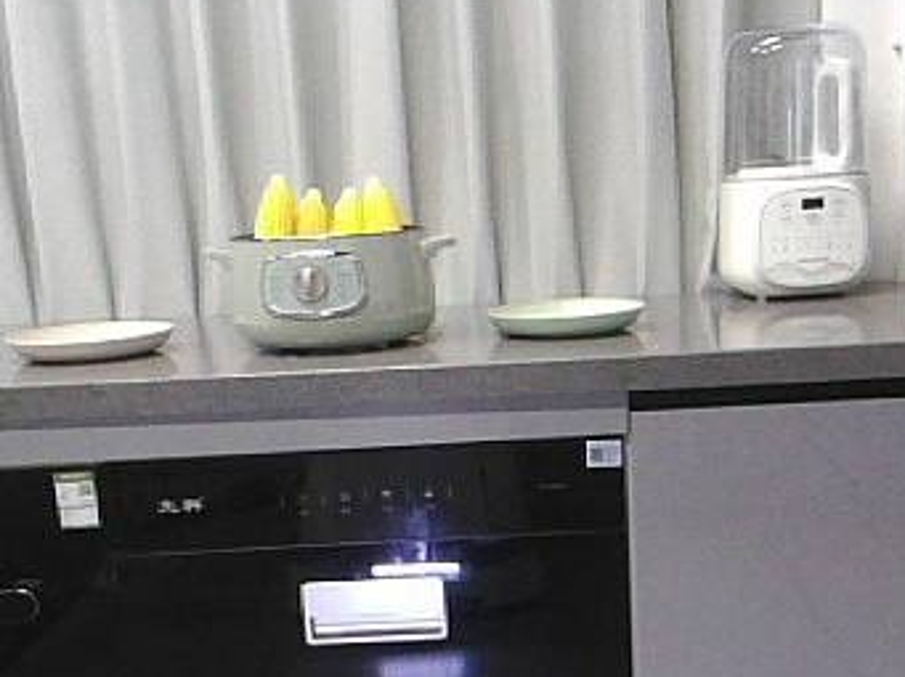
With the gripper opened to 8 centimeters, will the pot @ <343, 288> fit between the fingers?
No.
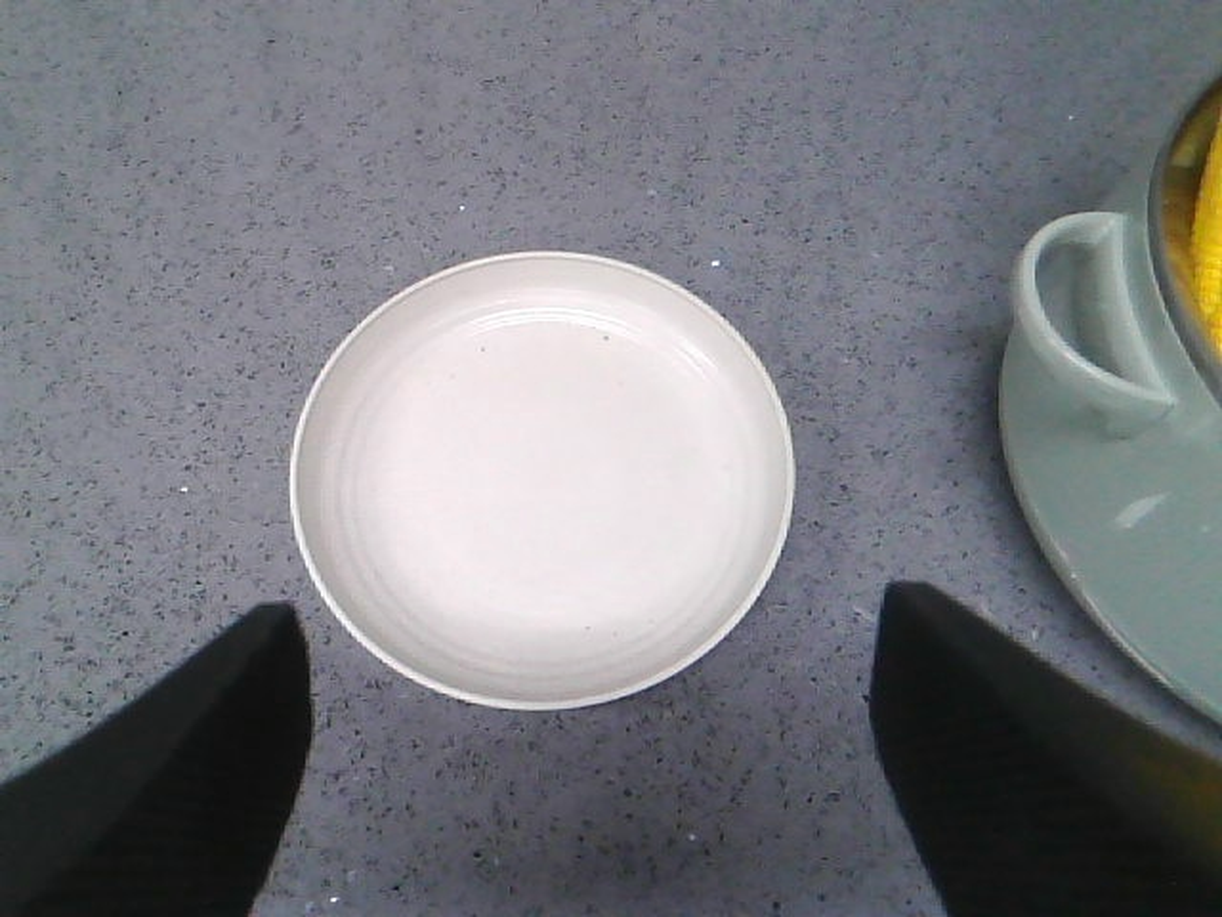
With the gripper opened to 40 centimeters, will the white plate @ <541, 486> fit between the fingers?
Yes.
